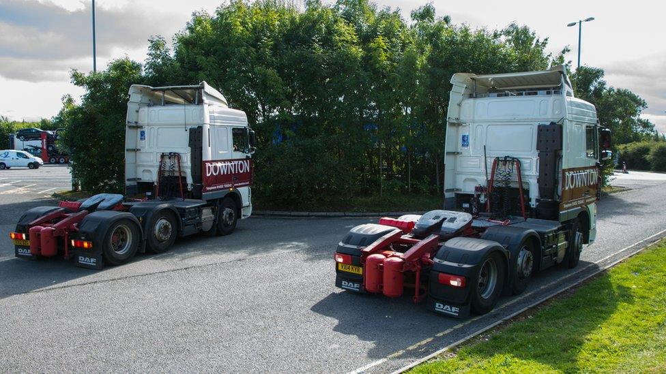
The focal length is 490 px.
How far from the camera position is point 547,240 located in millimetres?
7539

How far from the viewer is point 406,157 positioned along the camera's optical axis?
62.0 feet

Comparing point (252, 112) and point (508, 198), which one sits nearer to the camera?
point (508, 198)

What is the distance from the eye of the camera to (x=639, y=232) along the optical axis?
12.2 m

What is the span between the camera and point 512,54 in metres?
17.7

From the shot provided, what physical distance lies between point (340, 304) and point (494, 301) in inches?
79.9

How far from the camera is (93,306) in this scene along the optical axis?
6617 millimetres

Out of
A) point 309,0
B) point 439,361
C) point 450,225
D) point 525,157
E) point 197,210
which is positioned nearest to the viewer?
point 439,361

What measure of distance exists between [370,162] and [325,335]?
538 inches

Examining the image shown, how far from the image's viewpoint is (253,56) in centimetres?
1661

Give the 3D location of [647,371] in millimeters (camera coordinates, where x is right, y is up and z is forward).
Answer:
(2867, -1687, 4492)

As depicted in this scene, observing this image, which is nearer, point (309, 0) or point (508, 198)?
point (508, 198)

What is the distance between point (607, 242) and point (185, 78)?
1323 centimetres

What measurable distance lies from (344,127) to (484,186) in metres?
9.40

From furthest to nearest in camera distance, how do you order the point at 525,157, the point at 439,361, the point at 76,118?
the point at 76,118, the point at 525,157, the point at 439,361

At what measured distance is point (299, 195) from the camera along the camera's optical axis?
15.9 meters

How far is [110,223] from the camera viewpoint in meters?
8.57

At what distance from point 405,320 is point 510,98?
450 cm

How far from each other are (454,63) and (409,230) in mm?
11349

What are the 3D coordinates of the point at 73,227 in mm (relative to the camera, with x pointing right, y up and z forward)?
(-4540, -716, 8609)

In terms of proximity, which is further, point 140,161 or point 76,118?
point 76,118

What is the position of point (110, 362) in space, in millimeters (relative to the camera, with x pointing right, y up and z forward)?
(-2194, -1739, 4863)

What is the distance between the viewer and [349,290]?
6934 mm
